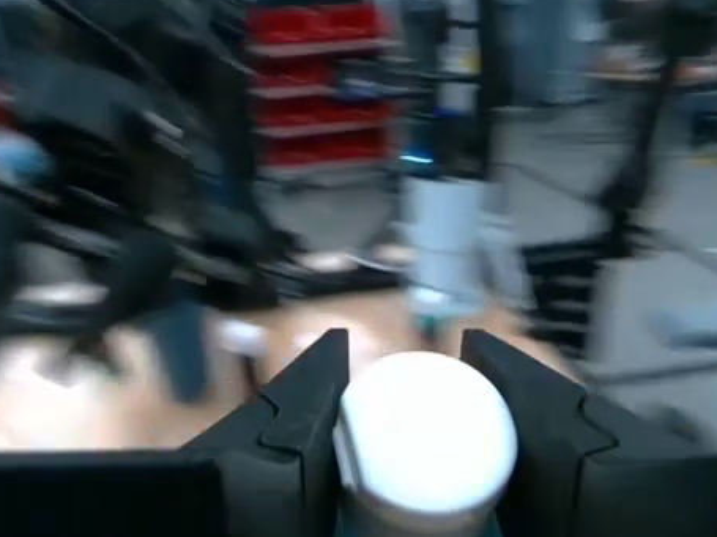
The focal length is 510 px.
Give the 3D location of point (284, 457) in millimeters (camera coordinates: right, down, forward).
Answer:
(-9, 22, 59)

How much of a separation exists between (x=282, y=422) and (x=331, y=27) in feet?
14.345

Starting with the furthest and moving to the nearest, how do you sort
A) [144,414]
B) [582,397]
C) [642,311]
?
[642,311] > [144,414] > [582,397]

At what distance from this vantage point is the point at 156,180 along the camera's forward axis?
278 mm

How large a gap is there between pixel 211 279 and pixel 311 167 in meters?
4.232

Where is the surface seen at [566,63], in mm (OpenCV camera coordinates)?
(2126, -2094, 5167)

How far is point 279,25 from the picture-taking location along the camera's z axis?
3.927 metres

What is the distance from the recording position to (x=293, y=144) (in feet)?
14.203

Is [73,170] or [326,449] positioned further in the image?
[73,170]

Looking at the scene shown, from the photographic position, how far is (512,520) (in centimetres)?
7.9

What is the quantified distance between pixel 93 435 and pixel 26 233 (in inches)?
14.58

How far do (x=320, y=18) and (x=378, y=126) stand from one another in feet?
3.152

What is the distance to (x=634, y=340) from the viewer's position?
2.138 meters

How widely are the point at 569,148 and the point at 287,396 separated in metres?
5.819

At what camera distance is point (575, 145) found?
535.2cm

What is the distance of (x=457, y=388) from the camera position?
8.1 cm

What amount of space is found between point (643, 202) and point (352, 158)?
3776 millimetres

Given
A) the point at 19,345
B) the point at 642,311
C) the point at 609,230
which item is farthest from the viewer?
the point at 642,311

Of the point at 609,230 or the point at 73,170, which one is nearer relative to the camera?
the point at 73,170

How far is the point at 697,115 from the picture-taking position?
4331mm

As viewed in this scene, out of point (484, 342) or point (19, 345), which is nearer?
point (484, 342)

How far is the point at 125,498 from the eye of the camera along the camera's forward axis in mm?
35

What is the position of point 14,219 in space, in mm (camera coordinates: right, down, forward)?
(-169, -24, 249)
